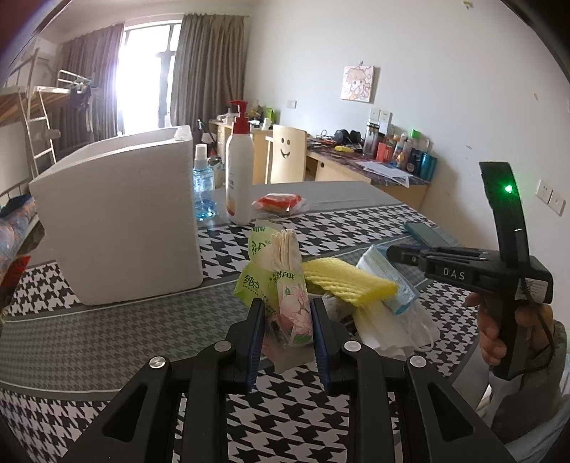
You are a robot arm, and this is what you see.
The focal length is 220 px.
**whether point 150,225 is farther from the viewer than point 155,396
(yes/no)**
yes

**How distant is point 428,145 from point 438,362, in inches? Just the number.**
45.1

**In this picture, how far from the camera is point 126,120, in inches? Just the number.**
87.0

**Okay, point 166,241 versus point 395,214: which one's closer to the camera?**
point 166,241

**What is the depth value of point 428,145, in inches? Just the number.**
35.0

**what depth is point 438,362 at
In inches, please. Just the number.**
6.5

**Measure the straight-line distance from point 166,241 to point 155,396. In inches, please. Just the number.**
6.0

